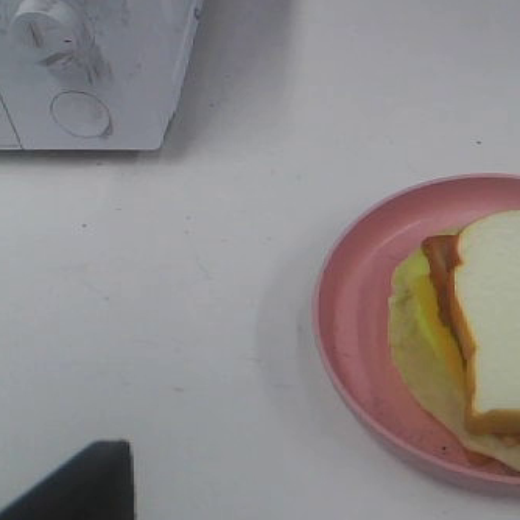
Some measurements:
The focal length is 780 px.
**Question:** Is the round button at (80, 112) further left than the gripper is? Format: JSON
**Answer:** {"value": true}

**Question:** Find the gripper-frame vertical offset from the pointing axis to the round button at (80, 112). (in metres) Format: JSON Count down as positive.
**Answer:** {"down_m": -0.002}

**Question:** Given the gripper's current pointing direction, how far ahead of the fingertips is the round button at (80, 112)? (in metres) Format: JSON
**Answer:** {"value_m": 0.408}

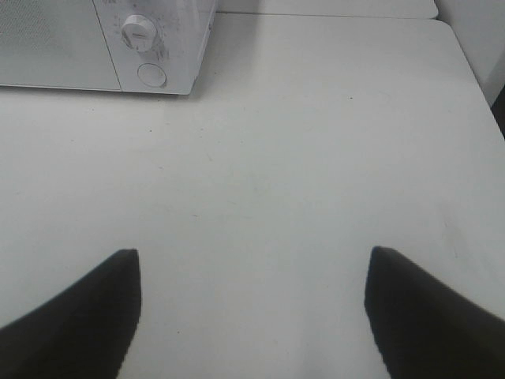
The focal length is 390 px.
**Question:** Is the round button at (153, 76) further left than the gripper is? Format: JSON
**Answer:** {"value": true}

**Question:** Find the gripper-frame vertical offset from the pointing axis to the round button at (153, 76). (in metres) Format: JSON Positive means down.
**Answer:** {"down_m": -0.008}

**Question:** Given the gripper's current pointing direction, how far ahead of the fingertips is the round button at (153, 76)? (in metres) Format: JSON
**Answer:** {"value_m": 0.417}

